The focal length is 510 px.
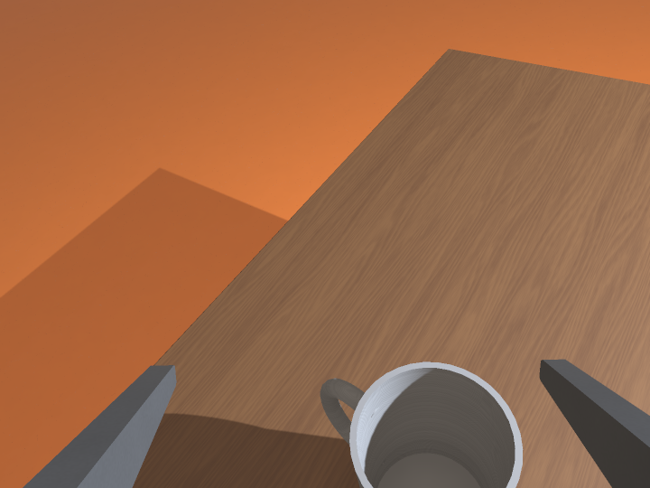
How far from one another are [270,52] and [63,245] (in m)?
1.223

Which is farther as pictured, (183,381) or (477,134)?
(477,134)

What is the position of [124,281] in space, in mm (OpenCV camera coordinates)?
(-576, 107, 1463)

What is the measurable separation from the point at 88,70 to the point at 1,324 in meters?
1.443

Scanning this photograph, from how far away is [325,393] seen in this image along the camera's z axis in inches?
10.66

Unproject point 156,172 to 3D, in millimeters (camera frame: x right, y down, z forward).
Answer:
(-591, -252, 1792)

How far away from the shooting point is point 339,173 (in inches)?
20.54

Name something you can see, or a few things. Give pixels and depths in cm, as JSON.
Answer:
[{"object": "mug", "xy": [427, 429], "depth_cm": 29.5}]

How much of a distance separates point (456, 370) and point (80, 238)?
1611 mm

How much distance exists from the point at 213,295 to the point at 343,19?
1.599 m

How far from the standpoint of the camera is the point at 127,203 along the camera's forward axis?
1.697 m

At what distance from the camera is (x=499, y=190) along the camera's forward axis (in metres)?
0.474

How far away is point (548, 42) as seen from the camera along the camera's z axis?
2000 millimetres

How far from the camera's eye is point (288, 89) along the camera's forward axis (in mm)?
2039

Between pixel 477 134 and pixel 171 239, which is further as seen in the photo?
pixel 171 239

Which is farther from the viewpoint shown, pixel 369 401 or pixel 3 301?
pixel 3 301

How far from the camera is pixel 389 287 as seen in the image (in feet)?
1.369

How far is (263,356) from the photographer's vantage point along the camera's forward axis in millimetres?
391
